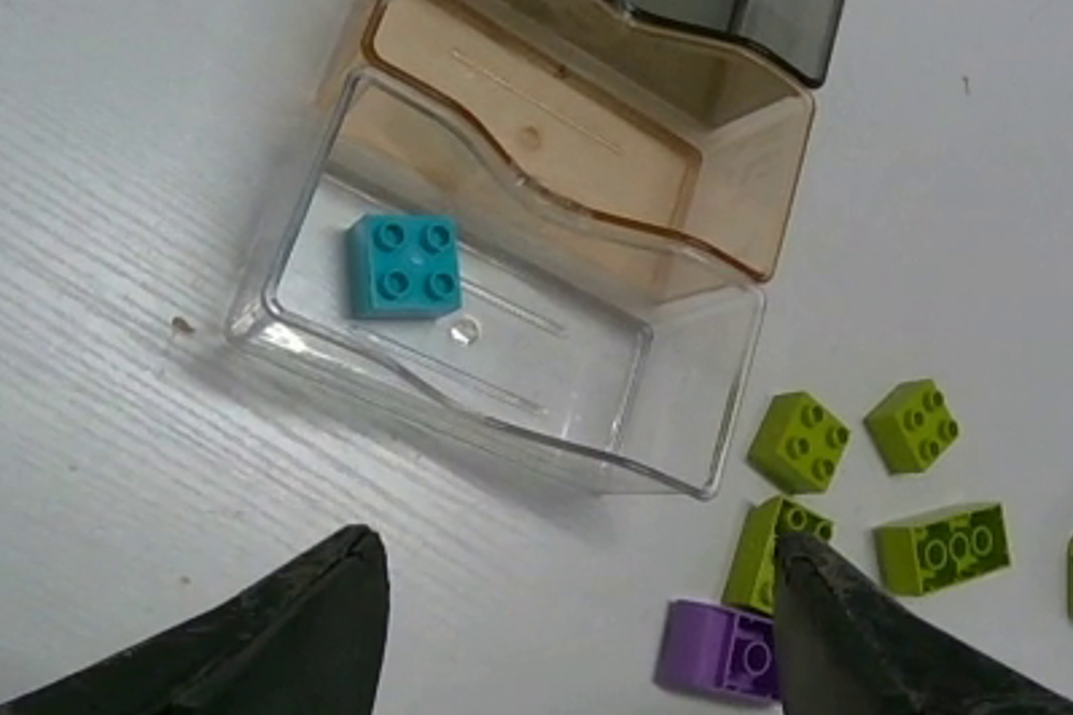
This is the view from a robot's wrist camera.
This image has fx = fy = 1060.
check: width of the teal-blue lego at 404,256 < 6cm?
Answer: Yes
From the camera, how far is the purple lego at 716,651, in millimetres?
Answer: Roughly 409mm
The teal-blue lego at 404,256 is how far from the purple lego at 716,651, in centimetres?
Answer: Roughly 18.9cm
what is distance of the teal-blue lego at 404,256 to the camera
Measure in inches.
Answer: Roughly 13.9in
